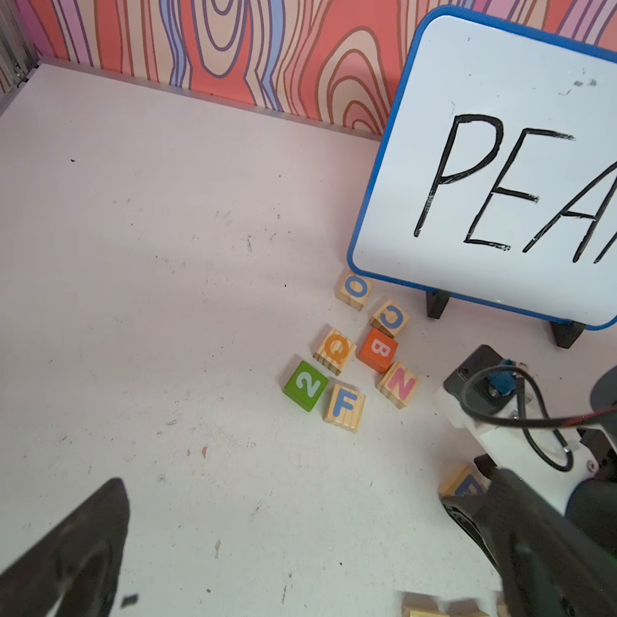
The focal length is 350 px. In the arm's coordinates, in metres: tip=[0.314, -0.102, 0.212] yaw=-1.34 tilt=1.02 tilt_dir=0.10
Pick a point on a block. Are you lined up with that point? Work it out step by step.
Block: pixel (304, 388)
Going straight down, the gripper lands at: (241, 513)
Gap right in the image ≈ 0.047 m
Gap up in the image ≈ 0.089 m
Image right, in the arm's axes = (cos(yaw), sin(yaw)) = (cos(-1.34), sin(-1.34)) = (0.229, -0.973)
Image up, in the arm's axes = (-sin(yaw), cos(yaw)) = (0.973, 0.229)
Move = gap right × image right + gap up × image up = 0.047 × (0.229, -0.973) + 0.089 × (0.973, 0.229) = (0.097, -0.025) m
Goal = tip + move = (0.314, -0.102) + (0.097, -0.025) = (0.411, -0.127) m
Length of the move = √(0.097² + (-0.025)²) = 0.100 m
Lined up (within 0.02 m)? 0.100 ≥ 0.02, so no
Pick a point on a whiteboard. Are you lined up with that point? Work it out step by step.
Whiteboard: pixel (568, 116)
Going straight down, the gripper lands at: (241, 513)
Gap right in the image ≈ 0.225 m
Gap up in the image ≈ 0.255 m
Image right, in the arm's axes = (cos(yaw), sin(yaw)) = (cos(-1.34), sin(-1.34)) = (0.229, -0.973)
Image up, in the arm's axes = (-sin(yaw), cos(yaw)) = (0.973, 0.229)
Move = gap right × image right + gap up × image up = 0.225 × (0.229, -0.973) + 0.255 × (0.973, 0.229) = (0.300, -0.161) m
Goal = tip + move = (0.314, -0.102) + (0.300, -0.161) = (0.614, -0.263) m
Length of the move = √(0.300² + (-0.161)²) = 0.340 m
Lined up (within 0.02 m)? 0.340 ≥ 0.02, so no
